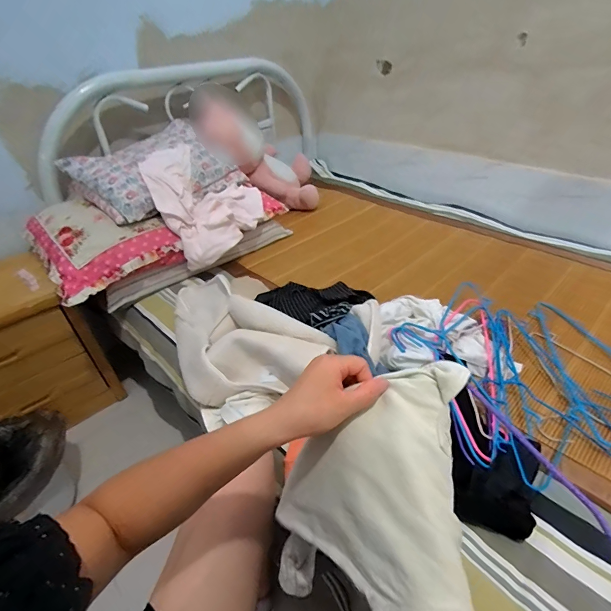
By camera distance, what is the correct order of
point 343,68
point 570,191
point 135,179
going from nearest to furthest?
point 135,179
point 570,191
point 343,68

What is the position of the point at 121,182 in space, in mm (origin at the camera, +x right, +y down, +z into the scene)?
(-533, -357, 1022)

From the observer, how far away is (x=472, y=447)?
60.4 cm

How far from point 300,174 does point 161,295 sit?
870mm

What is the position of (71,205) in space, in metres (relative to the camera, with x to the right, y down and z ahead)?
(-0.740, -0.317, 1.116)

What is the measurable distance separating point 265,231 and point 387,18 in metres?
0.958

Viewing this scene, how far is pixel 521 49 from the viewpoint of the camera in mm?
1183

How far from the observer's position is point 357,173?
6.027 ft

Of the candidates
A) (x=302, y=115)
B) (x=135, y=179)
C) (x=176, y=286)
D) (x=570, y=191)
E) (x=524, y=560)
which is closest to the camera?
(x=524, y=560)

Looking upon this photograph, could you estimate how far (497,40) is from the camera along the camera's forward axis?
1.199 meters

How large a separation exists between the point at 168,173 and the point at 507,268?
3.584 feet

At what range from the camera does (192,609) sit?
1.462 ft

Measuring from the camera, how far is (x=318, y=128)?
71.29 inches

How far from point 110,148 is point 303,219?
2.443ft

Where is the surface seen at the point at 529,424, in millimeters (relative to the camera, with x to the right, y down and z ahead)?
(430, 229, 680)

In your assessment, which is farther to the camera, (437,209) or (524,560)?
(437,209)

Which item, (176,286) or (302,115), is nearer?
(176,286)

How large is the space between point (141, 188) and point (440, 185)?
1238mm

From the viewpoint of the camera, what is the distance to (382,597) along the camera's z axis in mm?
292

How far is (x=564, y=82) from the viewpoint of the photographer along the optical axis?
1181 mm

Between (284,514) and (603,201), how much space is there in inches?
56.81

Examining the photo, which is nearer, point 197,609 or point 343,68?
point 197,609

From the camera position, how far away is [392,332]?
76.4cm
